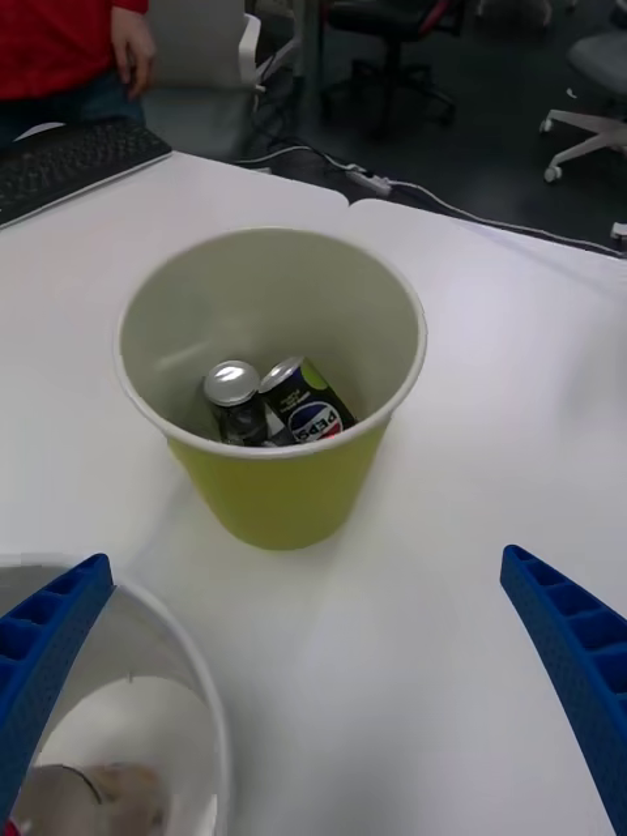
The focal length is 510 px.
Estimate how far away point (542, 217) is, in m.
2.121
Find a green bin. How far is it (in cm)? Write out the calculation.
Pixel: (280, 503)
Opposite edges: (198, 491), (326, 235)
Size in pixels = √((326 − 198)² + (491 − 235)²) = 286 px
Actual size ≈ 21.9 cm
Distance from the camera = focal length × actual size / size in pixels = 510 × 21.9 / 286 = 39.1 cm
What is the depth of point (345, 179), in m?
2.407
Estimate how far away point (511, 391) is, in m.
0.597
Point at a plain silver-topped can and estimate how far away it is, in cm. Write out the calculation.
Pixel: (234, 395)
Opposite edges: (212, 409), (262, 399)
Size in pixels = √((262 − 212)² + (409 − 399)²) = 51 px
Actual size ≈ 4.6 cm
Distance from the camera = focal length × actual size / size in pixels = 510 × 4.6 / 51 = 46.0 cm
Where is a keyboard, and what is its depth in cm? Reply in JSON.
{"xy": [67, 163], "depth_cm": 83.5}
